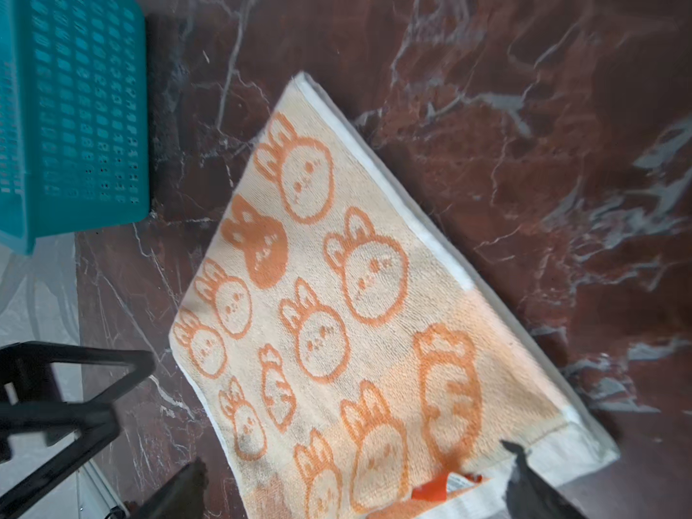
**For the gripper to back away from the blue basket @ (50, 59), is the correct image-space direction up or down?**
Down

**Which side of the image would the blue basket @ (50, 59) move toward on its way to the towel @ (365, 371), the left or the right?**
Right

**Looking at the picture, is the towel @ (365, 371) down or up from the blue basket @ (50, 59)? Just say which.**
Down

